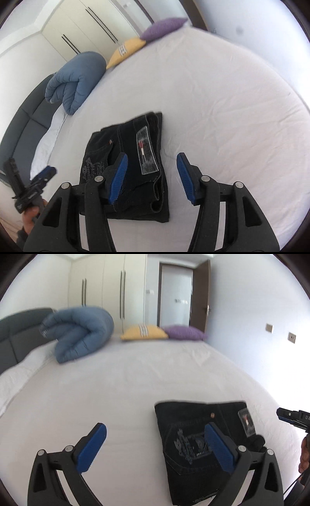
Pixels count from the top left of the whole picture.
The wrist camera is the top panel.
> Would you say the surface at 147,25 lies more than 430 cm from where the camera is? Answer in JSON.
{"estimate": false}
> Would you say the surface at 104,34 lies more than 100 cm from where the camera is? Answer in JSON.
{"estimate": true}
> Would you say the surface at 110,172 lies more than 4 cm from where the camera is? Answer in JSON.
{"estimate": true}
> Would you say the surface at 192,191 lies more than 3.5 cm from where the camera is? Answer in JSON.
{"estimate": true}
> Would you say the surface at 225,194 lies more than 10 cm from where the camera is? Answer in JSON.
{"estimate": false}
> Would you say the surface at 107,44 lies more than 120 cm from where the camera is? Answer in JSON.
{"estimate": true}
